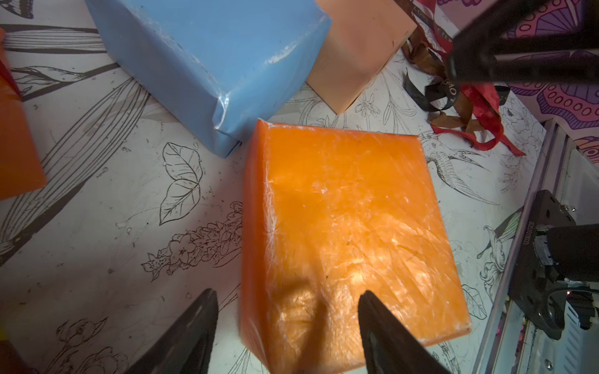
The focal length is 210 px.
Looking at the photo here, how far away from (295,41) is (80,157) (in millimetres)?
182

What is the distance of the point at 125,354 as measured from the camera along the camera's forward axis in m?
0.136

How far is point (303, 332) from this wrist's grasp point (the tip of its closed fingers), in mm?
20

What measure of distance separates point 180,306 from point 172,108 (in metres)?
0.144

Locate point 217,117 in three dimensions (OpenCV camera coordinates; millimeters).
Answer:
(-44, -38, 129)

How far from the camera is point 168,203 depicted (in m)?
0.169

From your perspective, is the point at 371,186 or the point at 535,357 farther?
the point at 535,357

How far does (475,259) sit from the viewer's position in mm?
256

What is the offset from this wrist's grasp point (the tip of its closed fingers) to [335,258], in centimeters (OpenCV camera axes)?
(2.6, -1.1, 2.2)

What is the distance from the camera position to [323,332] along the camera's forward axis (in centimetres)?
10.5

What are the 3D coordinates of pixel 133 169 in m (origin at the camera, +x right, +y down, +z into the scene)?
(-0.125, -0.011, 0.168)

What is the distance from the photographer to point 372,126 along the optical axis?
26.8 cm

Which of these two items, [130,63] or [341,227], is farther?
[130,63]

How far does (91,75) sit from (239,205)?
0.534 ft

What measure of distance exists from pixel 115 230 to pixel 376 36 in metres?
0.285

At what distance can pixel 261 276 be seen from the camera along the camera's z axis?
0.347ft

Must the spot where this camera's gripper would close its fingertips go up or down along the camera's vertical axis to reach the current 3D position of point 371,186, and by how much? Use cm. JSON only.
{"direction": "up", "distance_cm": 4.9}

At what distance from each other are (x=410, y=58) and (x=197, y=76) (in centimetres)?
34.4

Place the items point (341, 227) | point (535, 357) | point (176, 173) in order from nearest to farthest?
point (341, 227)
point (176, 173)
point (535, 357)

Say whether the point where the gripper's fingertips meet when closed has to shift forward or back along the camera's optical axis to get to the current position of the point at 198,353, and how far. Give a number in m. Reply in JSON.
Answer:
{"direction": "back", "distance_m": 0.029}

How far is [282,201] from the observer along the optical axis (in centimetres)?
11.7

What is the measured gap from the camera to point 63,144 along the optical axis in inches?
6.22

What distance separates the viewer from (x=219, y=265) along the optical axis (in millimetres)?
168

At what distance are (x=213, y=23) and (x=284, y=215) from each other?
12.3 cm

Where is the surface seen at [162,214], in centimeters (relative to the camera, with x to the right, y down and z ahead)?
(-10.0, 2.3, 16.6)

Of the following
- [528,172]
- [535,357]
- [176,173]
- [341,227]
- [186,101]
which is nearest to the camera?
[341,227]

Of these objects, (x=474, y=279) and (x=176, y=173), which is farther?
(x=474, y=279)
